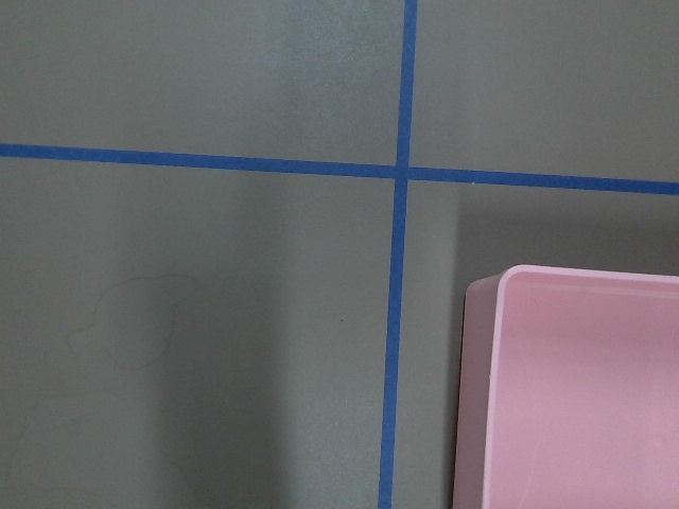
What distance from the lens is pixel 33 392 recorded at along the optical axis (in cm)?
37.3

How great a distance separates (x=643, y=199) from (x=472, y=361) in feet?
0.65

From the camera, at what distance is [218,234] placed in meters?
0.38

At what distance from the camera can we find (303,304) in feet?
1.25

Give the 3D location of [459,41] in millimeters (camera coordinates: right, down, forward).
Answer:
(95, -168, 391)

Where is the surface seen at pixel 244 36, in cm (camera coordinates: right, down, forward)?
(-7.6, -17.1, 38.8)

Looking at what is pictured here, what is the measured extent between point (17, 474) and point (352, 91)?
0.39 meters

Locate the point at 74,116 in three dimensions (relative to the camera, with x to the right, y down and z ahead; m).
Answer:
(-0.208, -0.107, 0.383)

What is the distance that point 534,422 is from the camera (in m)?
0.38

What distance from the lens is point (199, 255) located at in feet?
1.25

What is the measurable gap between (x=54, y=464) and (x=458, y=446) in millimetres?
306

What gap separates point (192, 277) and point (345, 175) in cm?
14.2

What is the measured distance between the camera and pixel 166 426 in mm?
374

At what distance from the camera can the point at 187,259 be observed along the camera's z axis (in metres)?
0.38

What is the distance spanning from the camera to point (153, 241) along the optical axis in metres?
0.38

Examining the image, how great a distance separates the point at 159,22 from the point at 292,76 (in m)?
0.11

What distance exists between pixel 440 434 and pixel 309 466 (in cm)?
10.4

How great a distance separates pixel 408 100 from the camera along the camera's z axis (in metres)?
0.39
